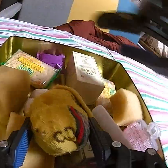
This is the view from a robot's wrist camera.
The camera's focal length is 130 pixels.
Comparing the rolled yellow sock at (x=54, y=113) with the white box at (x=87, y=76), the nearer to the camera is the rolled yellow sock.
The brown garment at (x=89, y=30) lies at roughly 60.4 cm from the camera.
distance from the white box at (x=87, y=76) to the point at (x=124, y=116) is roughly 8.6 cm
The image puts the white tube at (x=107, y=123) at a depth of 15.0 cm.
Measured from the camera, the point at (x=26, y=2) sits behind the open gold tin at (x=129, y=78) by 44.5 cm.
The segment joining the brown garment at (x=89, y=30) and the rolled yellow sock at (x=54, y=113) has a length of 60.0 cm.
